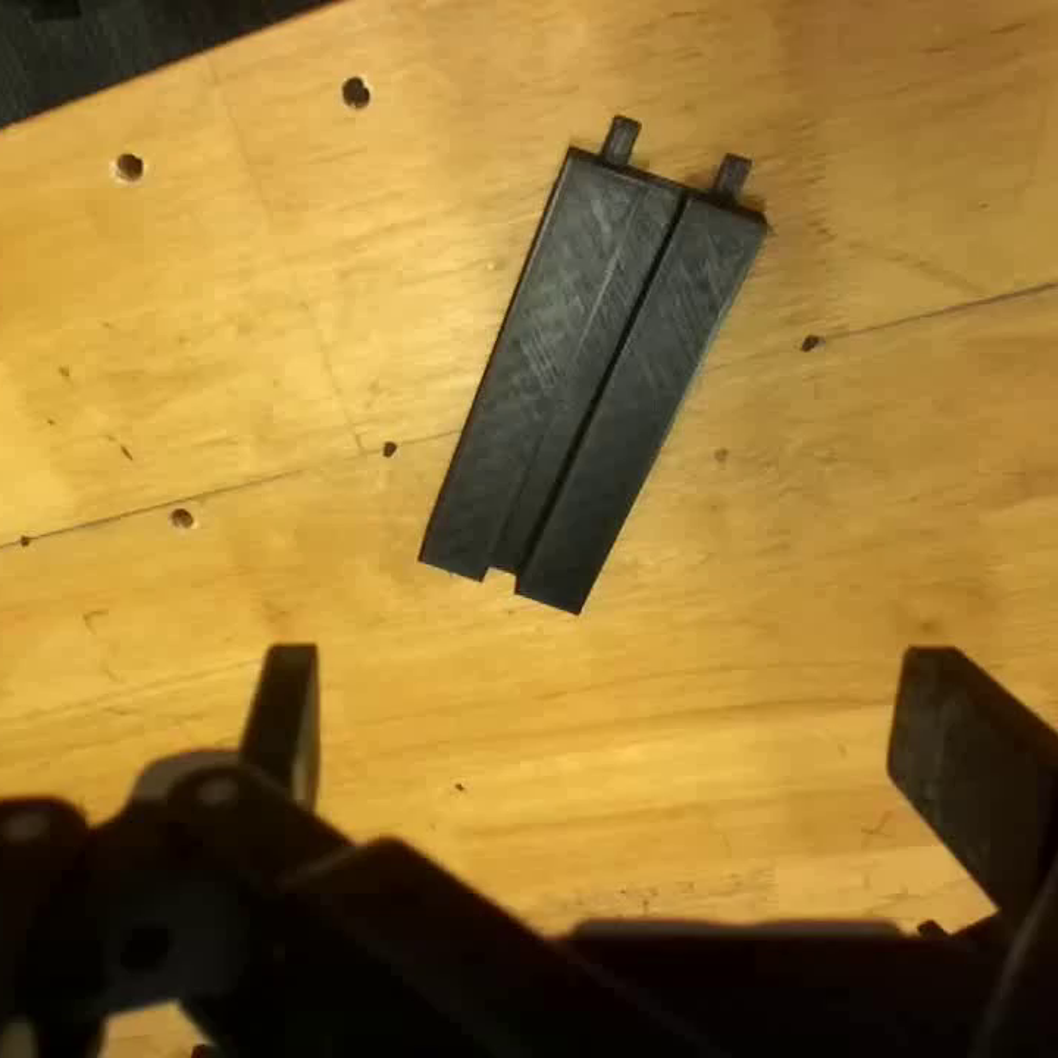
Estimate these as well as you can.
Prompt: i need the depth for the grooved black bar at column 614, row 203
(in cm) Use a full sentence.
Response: The camera is separated from the grooved black bar at column 614, row 203 by 32.5 centimetres.

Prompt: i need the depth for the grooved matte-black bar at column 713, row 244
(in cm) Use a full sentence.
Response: The camera is separated from the grooved matte-black bar at column 713, row 244 by 32.4 centimetres.

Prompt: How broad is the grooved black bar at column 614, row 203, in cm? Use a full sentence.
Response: To grasp the grooved black bar at column 614, row 203, the gripper must open about 3.5 centimetres.

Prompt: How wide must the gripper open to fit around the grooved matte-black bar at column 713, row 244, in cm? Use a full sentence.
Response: The width across the grooved matte-black bar at column 713, row 244 works out to 2.6 centimetres.

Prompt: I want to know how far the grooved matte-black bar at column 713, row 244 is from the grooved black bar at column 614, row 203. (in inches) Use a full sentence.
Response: The grooved matte-black bar at column 713, row 244 and the grooved black bar at column 614, row 203 are 1.3 inches apart.

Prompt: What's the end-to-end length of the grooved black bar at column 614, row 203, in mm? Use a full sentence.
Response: At its longest, the grooved black bar at column 614, row 203 measures roughly 151 millimetres.

